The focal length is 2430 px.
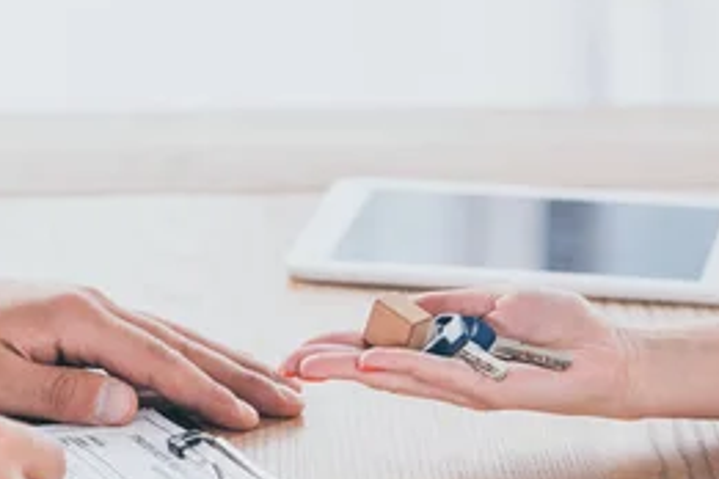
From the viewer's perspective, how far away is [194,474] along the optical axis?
1.47 meters

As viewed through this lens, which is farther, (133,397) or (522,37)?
(522,37)

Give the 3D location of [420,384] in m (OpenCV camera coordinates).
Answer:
(0.04, 0.09, 1.59)

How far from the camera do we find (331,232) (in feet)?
6.40

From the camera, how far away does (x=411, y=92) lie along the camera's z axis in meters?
3.67

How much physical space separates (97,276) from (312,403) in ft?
0.99

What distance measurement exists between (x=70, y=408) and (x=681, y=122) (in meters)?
0.90

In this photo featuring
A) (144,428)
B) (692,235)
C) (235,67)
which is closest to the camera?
(144,428)

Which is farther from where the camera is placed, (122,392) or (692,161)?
(692,161)

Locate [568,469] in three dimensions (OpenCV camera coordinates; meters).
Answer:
(0.13, 0.14, 1.51)

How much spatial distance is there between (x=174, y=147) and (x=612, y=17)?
1.61 meters

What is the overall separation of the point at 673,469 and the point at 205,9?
7.19 feet

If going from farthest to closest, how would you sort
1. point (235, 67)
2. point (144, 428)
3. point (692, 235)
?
point (235, 67) > point (692, 235) > point (144, 428)

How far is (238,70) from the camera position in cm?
366

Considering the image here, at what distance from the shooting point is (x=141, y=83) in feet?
12.0

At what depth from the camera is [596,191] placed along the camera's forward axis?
207cm

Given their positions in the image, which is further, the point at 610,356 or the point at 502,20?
the point at 502,20

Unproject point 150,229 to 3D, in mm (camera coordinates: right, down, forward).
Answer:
(-172, -8, 1988)

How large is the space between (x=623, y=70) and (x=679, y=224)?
175cm

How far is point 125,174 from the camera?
6.95 ft

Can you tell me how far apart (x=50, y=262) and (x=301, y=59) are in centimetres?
179

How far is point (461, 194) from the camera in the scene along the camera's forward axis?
6.72 ft

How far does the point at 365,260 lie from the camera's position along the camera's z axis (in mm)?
1901
